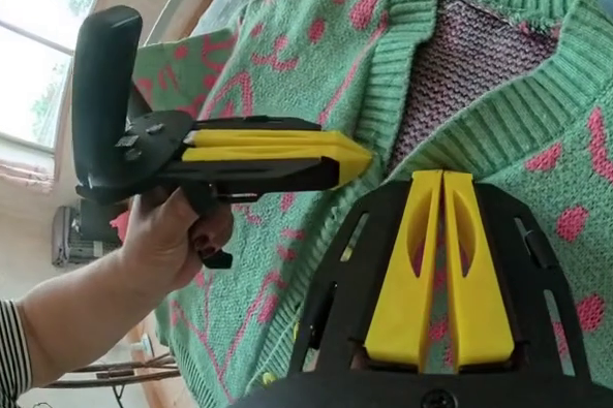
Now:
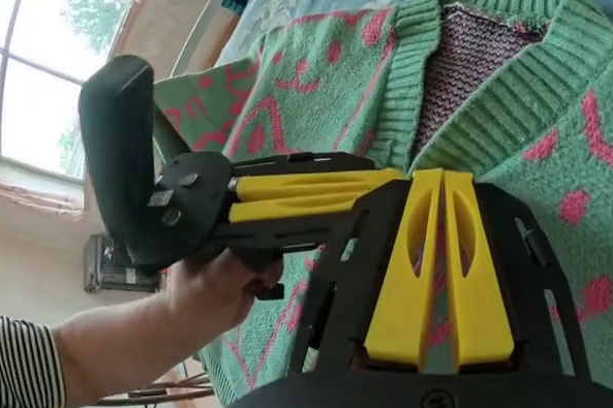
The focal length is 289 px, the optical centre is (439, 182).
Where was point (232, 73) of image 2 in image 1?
[208, 44]
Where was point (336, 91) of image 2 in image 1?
[315, 71]
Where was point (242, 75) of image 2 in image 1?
[219, 47]
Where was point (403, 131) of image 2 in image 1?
[387, 122]
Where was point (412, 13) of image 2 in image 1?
[408, 1]
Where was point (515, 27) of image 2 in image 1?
[518, 26]
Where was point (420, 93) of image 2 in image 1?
[406, 82]
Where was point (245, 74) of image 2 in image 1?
[222, 46]
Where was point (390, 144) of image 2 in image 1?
[373, 134]
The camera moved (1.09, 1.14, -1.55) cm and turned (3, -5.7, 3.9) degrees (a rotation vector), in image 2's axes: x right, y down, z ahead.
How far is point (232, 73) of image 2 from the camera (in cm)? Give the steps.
In image 1: (208, 44)
Lens distortion: too large to triangulate
Depth by eye ≈ 45.0 cm
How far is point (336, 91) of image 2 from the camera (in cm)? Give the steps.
In image 1: (315, 71)
Lens distortion: too large to triangulate
Depth by eye ≈ 33.0 cm
